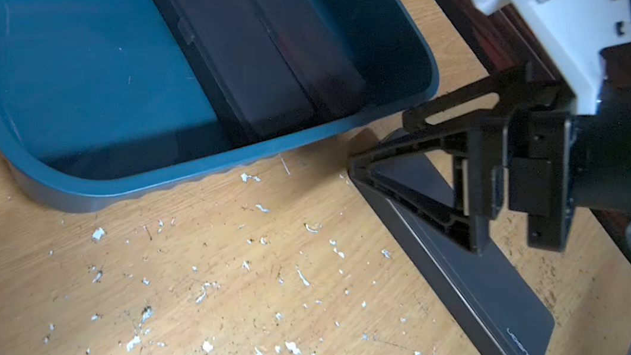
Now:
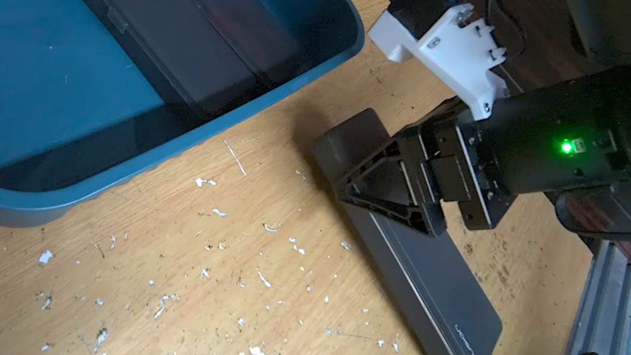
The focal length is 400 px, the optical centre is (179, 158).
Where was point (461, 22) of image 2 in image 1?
moved
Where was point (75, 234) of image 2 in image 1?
[125, 215]
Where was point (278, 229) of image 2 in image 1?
[319, 230]
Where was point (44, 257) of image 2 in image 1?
[97, 234]
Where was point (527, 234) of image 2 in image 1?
[578, 263]
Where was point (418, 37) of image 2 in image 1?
moved
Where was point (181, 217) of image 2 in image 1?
[225, 209]
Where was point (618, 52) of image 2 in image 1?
moved
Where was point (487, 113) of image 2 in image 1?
moved
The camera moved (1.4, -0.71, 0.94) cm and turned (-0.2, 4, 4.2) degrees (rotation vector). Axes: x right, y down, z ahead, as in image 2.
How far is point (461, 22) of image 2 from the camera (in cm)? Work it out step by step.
In image 1: it moved, so can't triangulate
Estimated depth ≈ 23.9 cm
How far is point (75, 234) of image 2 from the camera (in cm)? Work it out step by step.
In image 1: (125, 215)
Lens distortion: small
Without the rotation = (125, 215) rotated by (0.2, -4, -4.2) degrees = (101, 219)
Shift in x = 101 − 75 = 26 px
Pixels from centre = 101 − 179 = -78 px
Depth = (focal length × move right − pixels from centre × move ahead) / shift = (400 × 1.4 − (-78) × 0.94) / 26 = (560 − (-73.32)) / 26 = 633.32 / 26 = 24.4 cm
